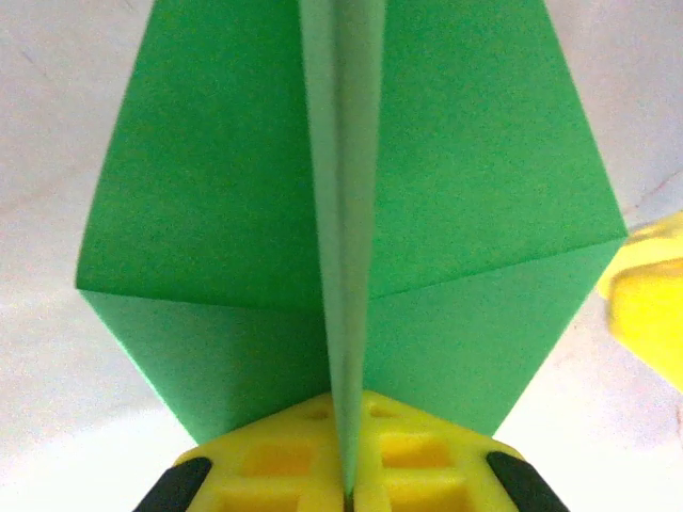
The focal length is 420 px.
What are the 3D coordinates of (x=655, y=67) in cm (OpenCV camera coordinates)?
(9.6, -5.7, 12.7)

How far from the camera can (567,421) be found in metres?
0.155

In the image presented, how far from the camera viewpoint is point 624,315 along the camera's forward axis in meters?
0.087

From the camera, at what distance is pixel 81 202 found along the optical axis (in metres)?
0.085

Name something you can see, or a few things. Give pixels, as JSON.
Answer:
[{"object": "folded green paper", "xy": [213, 192]}]

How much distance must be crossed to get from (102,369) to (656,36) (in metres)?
0.177

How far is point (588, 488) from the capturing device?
6.73 inches

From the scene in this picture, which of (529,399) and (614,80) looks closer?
(614,80)

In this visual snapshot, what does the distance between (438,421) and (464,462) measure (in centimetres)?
1.4

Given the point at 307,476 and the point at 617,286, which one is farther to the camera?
the point at 617,286

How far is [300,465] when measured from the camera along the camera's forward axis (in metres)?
0.070

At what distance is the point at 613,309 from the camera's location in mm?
89

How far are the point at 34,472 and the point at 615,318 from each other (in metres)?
0.134

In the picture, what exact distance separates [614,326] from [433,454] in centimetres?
5.1

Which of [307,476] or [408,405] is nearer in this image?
[307,476]

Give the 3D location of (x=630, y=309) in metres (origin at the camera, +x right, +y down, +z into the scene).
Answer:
(0.060, 0.011, 0.086)

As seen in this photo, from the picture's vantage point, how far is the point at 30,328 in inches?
3.44

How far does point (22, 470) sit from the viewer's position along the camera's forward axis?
9.4cm
